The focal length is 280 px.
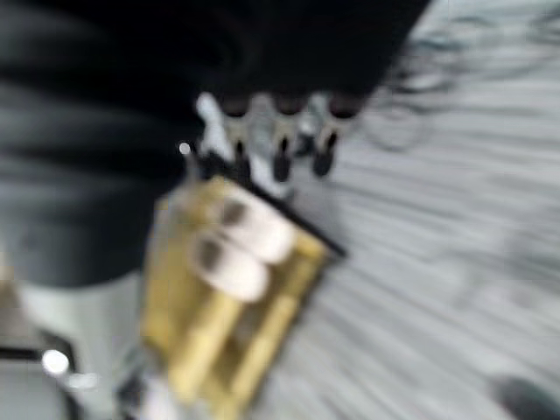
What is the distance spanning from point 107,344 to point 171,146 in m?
0.168

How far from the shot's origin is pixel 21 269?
10.8 centimetres

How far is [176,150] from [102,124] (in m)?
0.021

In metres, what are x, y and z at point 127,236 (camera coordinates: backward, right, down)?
(-0.110, -0.056, 0.005)

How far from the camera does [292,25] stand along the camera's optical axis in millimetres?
58

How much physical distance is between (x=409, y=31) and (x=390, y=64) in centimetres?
1.1

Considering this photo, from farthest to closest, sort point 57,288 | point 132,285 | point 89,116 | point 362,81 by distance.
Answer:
point 132,285
point 57,288
point 362,81
point 89,116

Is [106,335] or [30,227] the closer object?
[30,227]

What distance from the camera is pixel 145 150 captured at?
7.2cm

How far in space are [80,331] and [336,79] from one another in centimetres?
18.7

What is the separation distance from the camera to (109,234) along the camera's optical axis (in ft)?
0.341

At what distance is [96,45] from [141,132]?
0.062ft

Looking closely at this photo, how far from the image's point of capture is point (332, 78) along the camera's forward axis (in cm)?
7.7

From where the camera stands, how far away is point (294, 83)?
0.076 meters

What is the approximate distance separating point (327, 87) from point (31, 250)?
11.6 cm

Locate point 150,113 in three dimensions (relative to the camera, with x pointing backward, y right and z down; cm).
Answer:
(-6.1, -2.6, -2.4)

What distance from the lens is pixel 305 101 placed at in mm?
100

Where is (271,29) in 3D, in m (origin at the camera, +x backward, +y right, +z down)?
(-0.058, 0.001, -0.041)

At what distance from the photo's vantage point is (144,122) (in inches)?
2.45

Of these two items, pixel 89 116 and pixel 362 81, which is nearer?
pixel 89 116

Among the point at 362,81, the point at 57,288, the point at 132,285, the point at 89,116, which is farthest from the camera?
the point at 132,285

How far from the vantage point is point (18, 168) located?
0.067m
